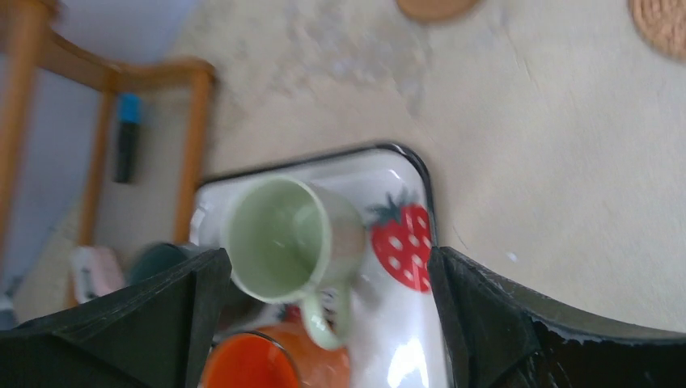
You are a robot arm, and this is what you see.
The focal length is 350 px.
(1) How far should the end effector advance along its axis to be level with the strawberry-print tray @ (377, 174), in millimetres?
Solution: Roughly 141 mm.
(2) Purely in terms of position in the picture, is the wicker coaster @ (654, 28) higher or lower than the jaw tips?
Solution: In the picture, the wicker coaster @ (654, 28) appears higher than the jaw tips.
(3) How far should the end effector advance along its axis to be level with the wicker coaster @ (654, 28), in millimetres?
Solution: Roughly 173 mm.
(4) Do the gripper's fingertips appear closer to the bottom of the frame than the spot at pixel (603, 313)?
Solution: No.
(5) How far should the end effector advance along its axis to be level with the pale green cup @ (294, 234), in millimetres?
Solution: Roughly 109 mm.
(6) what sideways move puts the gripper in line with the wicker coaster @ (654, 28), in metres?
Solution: I'd say 0.226 m to the right.
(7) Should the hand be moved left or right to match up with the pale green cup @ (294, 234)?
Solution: Left, no doubt.
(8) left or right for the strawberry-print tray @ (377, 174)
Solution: The strawberry-print tray @ (377, 174)? right.
